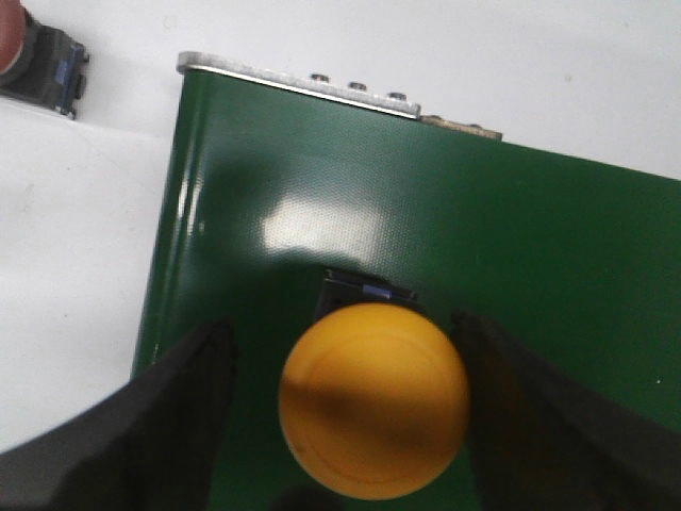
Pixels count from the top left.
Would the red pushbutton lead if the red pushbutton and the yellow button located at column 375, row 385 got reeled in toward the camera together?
no

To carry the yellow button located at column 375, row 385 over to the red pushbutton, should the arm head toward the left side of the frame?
yes

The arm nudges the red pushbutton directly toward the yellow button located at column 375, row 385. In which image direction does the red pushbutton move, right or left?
right

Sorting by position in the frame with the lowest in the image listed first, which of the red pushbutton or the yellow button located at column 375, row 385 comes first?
the yellow button

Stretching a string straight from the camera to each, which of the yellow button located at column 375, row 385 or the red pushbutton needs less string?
the yellow button

